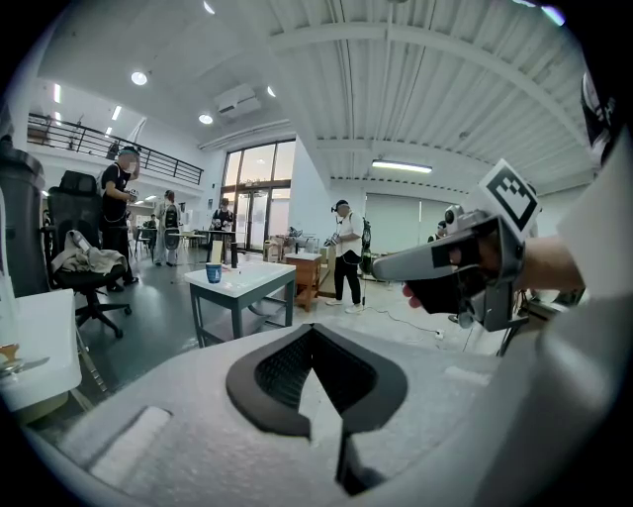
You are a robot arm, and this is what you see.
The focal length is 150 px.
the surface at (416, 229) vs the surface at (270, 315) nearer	the surface at (270, 315)
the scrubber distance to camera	not in frame
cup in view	yes
